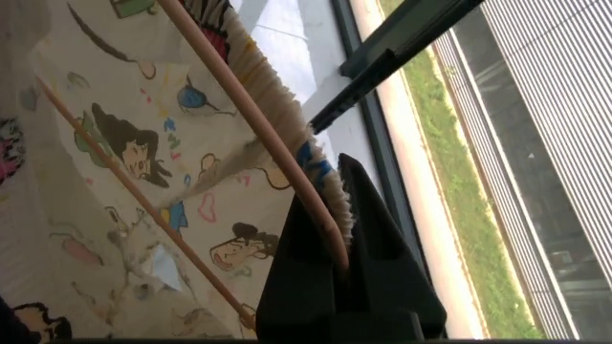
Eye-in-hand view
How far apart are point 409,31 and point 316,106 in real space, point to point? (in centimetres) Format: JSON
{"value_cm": 43.3}
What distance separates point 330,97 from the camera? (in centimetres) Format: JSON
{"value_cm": 126.6}
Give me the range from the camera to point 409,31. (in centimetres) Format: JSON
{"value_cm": 112.1}
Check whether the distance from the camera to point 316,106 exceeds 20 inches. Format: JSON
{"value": true}
